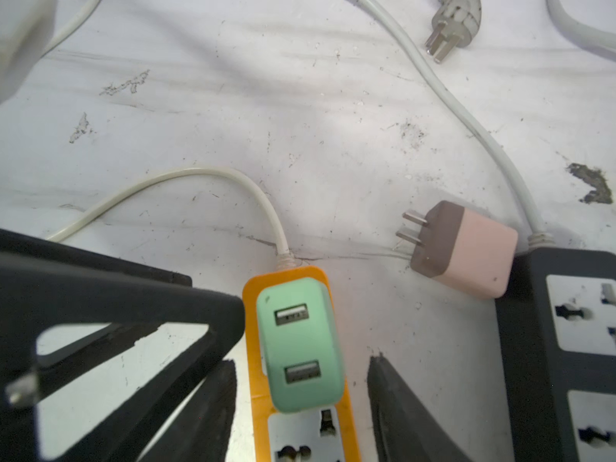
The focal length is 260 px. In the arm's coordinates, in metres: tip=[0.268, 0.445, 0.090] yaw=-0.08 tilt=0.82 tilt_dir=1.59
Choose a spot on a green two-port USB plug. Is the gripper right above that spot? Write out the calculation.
Green two-port USB plug: at (298, 340)
Spot straight below the gripper: (296, 371)
Gap right in the image ≈ 0.001 m
Gap up in the image ≈ 0.010 m
Image right, in the arm's axes = (cos(yaw), sin(yaw)) = (cos(-0.08), sin(-0.08)) = (0.997, -0.080)
Image up, in the arm's axes = (-sin(yaw), cos(yaw)) = (0.080, 0.997)
Move = gap right × image right + gap up × image up = 0.001 × (0.997, -0.080) + 0.010 × (0.080, 0.997) = (0.002, 0.010) m
Target = tip + move = (0.268, 0.445) + (0.002, 0.010) = (0.270, 0.455) m
Distance to move = √(0.002² + 0.010²) = 0.010 m
Lined up (within 0.02 m)? 0.010 < 0.02, so yes
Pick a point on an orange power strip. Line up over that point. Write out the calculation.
Orange power strip: at (252, 360)
Spot straight below the gripper: (296, 371)
Gap right in the image ≈ -0.027 m
Gap up in the image ≈ -0.001 m
Image right, in the arm's axes = (cos(yaw), sin(yaw)) = (cos(-0.08), sin(-0.08)) = (0.997, -0.080)
Image up, in the arm's axes = (-sin(yaw), cos(yaw)) = (0.080, 0.997)
Move = gap right × image right + gap up × image up = -0.027 × (0.997, -0.080) + (-0.001) × (0.080, 0.997) = (-0.027, 0.001) m
Target = tip + move = (0.268, 0.445) + (-0.027, 0.001) = (0.241, 0.446) m
Distance to move = √((-0.027)² + 0.001²) = 0.027 m
Already lined up (within 0.02 m)? 0.027 ≥ 0.02, so no
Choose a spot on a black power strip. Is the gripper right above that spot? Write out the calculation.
Black power strip: at (534, 360)
Spot straight below the gripper: (296, 371)
Gap right in the image ≈ 0.113 m
Gap up in the image ≈ -0.001 m
Image right, in the arm's axes = (cos(yaw), sin(yaw)) = (cos(-0.08), sin(-0.08)) = (0.997, -0.080)
Image up, in the arm's axes = (-sin(yaw), cos(yaw)) = (0.080, 0.997)
Move = gap right × image right + gap up × image up = 0.113 × (0.997, -0.080) + (-0.001) × (0.080, 0.997) = (0.113, -0.010) m
Target = tip + move = (0.268, 0.445) + (0.113, -0.010) = (0.381, 0.435) m
Distance to move = √(0.113² + (-0.010)²) = 0.113 m
Lined up (within 0.02 m)? 0.113 ≥ 0.02, so no
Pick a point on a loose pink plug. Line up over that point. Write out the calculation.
Loose pink plug: at (466, 252)
Spot straight below the gripper: (296, 371)
Gap right in the image ≈ 0.090 m
Gap up in the image ≈ 0.049 m
Image right, in the arm's axes = (cos(yaw), sin(yaw)) = (cos(-0.08), sin(-0.08)) = (0.997, -0.080)
Image up, in the arm's axes = (-sin(yaw), cos(yaw)) = (0.080, 0.997)
Move = gap right × image right + gap up × image up = 0.090 × (0.997, -0.080) + 0.049 × (0.080, 0.997) = (0.094, 0.042) m
Target = tip + move = (0.268, 0.445) + (0.094, 0.042) = (0.362, 0.487) m
Distance to move = √(0.094² + 0.042²) = 0.103 m
Already lined up (within 0.02 m)? 0.103 ≥ 0.02, so no
